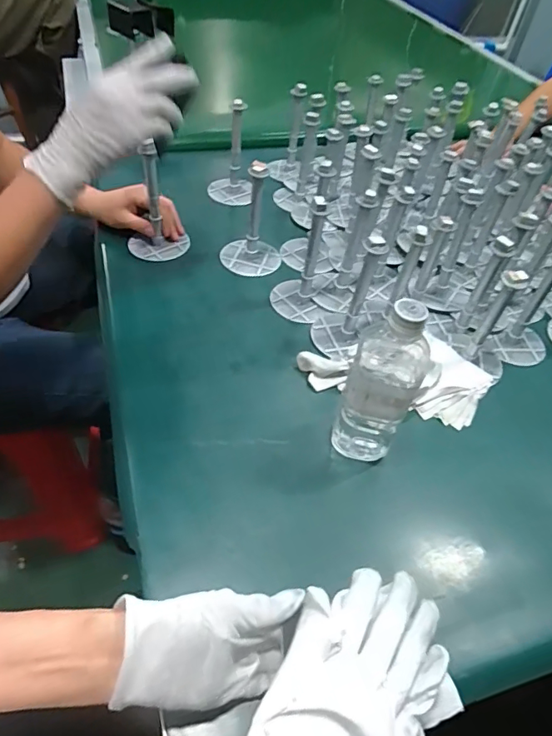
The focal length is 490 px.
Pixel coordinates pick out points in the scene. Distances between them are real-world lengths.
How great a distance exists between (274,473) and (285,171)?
0.70 metres

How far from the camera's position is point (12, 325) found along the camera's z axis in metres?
0.78

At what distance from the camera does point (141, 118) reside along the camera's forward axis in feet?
1.73

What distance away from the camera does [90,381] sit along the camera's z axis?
71.4cm

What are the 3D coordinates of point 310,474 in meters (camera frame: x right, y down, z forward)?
(0.036, 0.115, 0.526)

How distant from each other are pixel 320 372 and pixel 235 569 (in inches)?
10.19

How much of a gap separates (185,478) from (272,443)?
0.340 feet

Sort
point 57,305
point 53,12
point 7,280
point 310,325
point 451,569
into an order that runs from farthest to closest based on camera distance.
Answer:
1. point 53,12
2. point 57,305
3. point 310,325
4. point 7,280
5. point 451,569

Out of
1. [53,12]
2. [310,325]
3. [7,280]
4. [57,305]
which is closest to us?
[7,280]

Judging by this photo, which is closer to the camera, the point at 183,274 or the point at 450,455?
the point at 450,455

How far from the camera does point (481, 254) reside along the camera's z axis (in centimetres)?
79.7

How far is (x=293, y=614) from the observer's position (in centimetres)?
37.3

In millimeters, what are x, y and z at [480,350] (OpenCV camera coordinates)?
(279, -23, 671)

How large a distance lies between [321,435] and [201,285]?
30.7 centimetres

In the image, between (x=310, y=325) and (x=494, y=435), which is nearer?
(x=494, y=435)

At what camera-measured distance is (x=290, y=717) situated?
1.016 feet

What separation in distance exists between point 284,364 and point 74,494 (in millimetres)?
712

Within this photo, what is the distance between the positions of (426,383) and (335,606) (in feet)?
1.06

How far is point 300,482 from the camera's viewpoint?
0.52 meters

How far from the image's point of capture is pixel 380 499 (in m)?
0.52

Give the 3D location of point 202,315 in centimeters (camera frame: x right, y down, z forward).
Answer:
(-10.3, -7.4, 68.3)

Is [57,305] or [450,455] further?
[57,305]

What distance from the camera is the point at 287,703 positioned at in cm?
31.3
